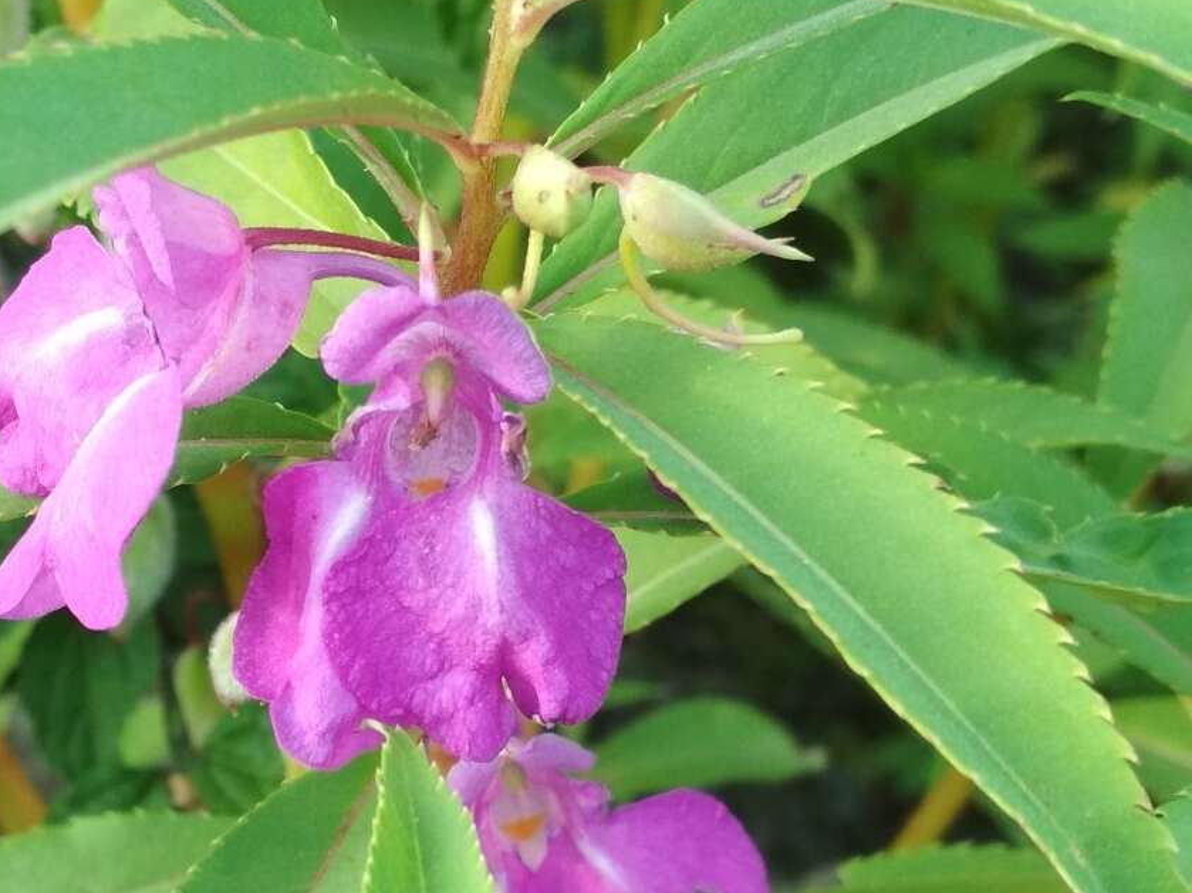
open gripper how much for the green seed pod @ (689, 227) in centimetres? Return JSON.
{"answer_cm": 0.6}

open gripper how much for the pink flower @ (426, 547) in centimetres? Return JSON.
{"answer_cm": 2.7}

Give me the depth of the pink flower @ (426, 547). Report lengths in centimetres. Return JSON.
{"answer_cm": 21.4}

